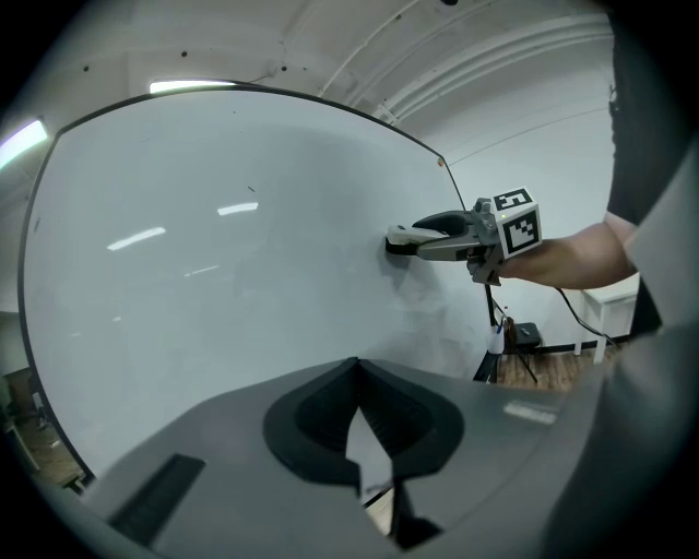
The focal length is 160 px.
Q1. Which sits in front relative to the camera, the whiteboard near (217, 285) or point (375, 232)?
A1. The whiteboard near (217, 285).

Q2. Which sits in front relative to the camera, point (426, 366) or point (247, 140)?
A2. Point (247, 140).

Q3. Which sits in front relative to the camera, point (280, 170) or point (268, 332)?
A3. Point (268, 332).

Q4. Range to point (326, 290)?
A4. Approximately 8.6 inches.

